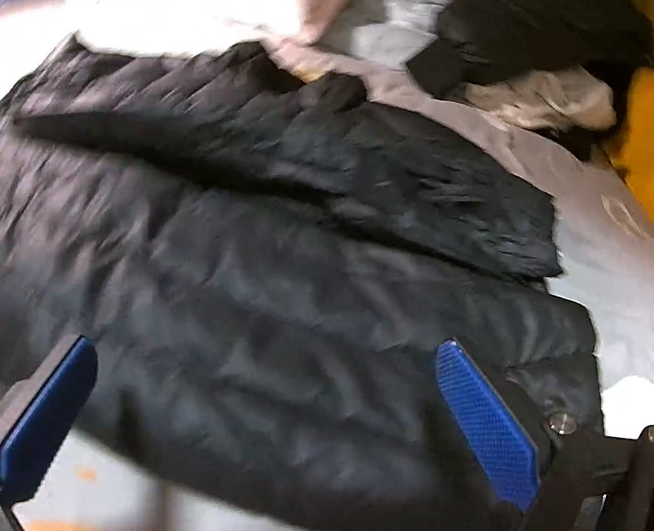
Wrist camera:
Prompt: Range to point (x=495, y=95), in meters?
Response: 0.607 meters

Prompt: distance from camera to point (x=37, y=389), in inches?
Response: 2.9 inches

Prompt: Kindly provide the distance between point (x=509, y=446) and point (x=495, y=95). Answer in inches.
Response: 26.5 inches

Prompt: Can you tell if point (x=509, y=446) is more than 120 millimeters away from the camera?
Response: no

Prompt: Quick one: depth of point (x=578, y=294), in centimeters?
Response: 30.0 centimeters

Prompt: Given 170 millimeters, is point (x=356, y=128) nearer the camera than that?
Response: no

